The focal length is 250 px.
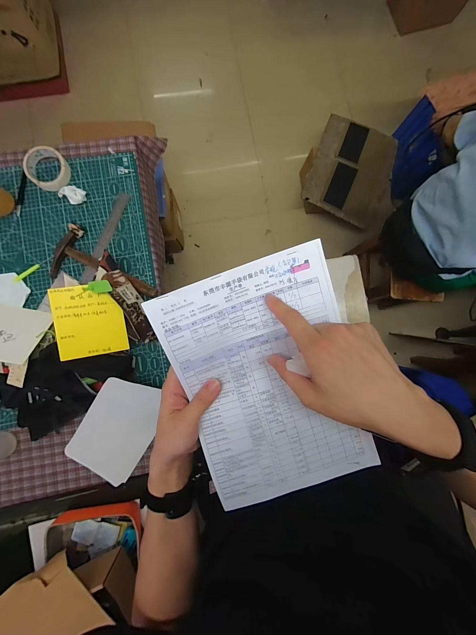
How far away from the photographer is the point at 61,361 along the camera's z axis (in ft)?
1.685

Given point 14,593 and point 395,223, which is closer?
point 14,593

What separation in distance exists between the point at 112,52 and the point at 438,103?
5.618ft

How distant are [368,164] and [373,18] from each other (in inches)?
44.38

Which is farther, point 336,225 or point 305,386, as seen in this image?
point 336,225

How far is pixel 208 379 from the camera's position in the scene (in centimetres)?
32.1

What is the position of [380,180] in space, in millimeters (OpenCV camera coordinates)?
(703, -675, 1245)

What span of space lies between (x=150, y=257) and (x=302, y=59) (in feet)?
5.919

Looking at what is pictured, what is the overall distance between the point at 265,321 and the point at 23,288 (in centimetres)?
60.2

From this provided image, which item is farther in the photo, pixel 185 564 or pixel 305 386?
pixel 185 564

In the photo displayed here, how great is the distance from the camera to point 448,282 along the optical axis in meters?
0.846

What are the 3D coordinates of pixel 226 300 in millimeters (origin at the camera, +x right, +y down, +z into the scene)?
(-13, -19, 292)

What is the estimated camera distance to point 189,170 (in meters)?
1.466

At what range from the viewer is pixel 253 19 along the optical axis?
1542 millimetres

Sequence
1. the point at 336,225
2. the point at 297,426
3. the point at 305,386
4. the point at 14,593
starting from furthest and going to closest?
the point at 336,225 > the point at 14,593 > the point at 297,426 > the point at 305,386

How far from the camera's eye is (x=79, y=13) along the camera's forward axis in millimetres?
1453

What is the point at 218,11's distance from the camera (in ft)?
5.042

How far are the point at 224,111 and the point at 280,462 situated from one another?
70.31 inches

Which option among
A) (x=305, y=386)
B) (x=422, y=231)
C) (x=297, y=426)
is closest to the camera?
(x=305, y=386)

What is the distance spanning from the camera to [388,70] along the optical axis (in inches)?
58.09

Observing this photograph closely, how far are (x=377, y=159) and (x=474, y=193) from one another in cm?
71.6

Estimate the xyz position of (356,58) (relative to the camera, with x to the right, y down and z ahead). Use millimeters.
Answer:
(703, -1542, 1504)

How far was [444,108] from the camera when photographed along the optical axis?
1.025 metres
